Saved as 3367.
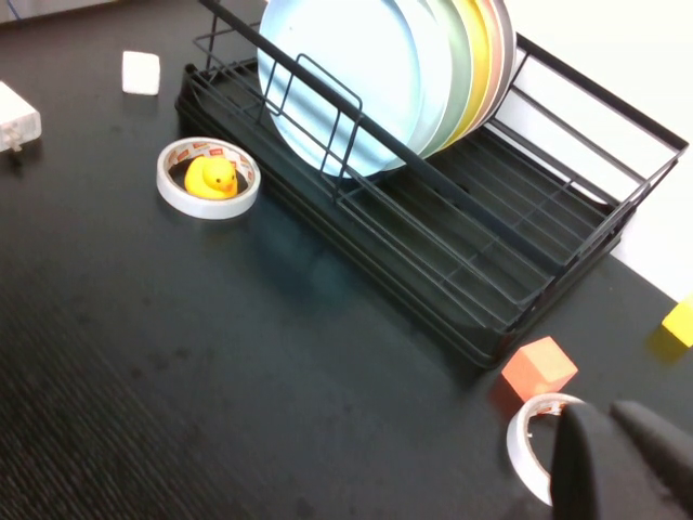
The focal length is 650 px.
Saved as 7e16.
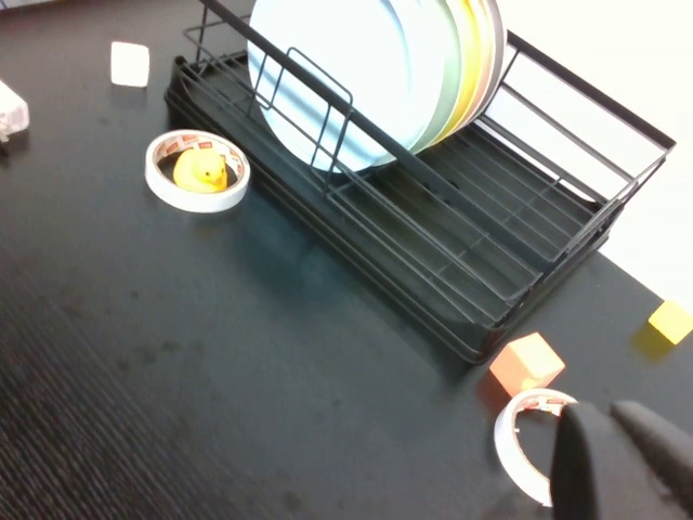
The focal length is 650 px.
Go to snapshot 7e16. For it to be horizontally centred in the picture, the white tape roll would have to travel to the right.
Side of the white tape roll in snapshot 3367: left.
